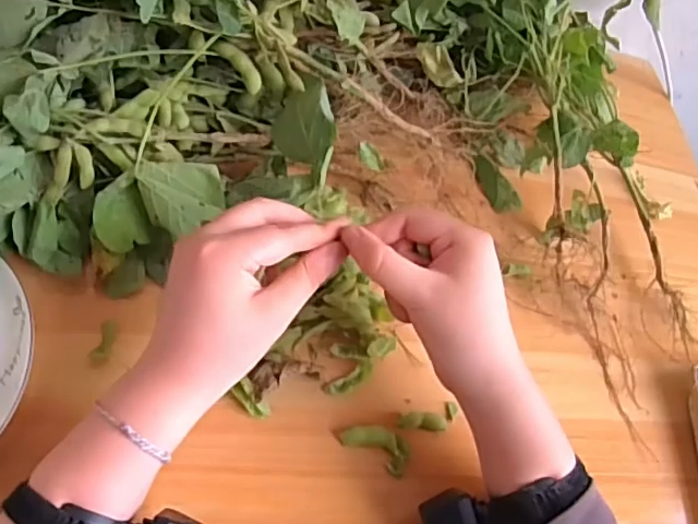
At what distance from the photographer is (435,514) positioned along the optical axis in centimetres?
38.7

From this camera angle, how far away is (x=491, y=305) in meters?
0.379

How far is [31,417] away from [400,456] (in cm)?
25.0

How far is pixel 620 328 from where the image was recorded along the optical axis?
1.709ft

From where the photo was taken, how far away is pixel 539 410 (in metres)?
0.378

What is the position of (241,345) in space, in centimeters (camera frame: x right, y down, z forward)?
(-5.7, 4.4, 35.3)

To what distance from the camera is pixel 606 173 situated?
602 millimetres

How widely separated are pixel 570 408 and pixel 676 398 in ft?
0.344

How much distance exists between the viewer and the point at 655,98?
703 millimetres

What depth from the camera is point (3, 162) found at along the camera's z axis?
1.428 ft

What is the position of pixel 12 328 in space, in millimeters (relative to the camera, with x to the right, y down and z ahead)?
(-226, 39, 412)

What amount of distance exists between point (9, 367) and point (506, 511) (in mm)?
333

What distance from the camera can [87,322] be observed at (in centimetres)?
44.6

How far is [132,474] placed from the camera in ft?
1.084

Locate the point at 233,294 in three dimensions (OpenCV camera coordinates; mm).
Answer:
(-61, 17, 353)
